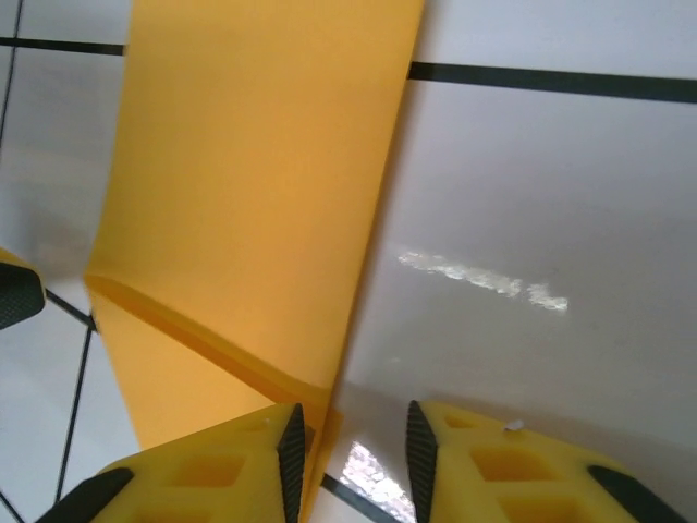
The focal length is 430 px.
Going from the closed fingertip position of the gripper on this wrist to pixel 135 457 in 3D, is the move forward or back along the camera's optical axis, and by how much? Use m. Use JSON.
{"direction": "back", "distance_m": 0.025}

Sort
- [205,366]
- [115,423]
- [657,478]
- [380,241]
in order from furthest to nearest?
[115,423] → [205,366] → [380,241] → [657,478]

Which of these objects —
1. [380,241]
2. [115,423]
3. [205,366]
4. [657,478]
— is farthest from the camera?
[115,423]

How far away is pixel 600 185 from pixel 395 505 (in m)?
0.080

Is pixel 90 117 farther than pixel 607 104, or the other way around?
pixel 90 117

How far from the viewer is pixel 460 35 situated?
9.1 cm

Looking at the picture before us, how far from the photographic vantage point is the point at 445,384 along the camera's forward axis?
0.301 feet

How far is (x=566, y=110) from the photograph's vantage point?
0.081 meters

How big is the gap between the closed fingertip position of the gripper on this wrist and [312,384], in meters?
0.020

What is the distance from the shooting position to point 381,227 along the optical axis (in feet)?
0.329

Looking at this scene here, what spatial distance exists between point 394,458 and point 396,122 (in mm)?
77

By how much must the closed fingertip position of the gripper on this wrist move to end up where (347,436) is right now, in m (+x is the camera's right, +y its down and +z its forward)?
(-0.002, 0.007, 0.011)

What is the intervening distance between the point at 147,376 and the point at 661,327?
0.466 ft

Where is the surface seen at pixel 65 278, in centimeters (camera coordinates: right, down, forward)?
(-11.3, 0.5, 17.1)

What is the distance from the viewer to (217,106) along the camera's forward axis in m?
0.128

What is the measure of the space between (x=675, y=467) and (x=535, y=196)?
5.2 centimetres

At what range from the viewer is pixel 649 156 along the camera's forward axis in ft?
0.243

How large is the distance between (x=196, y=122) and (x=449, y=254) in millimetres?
90

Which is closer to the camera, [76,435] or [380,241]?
[380,241]

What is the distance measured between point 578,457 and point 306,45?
4.26 inches

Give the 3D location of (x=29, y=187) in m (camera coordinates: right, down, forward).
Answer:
(-0.140, -0.034, 0.187)

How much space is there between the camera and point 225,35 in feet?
0.415

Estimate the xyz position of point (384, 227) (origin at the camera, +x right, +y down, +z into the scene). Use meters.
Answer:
(0.009, -0.009, 0.100)

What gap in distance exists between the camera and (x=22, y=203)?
191 mm

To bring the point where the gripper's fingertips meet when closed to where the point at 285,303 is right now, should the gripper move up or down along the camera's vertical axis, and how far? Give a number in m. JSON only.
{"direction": "up", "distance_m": 0.025}

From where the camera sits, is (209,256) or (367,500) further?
(209,256)

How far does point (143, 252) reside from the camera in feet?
0.477
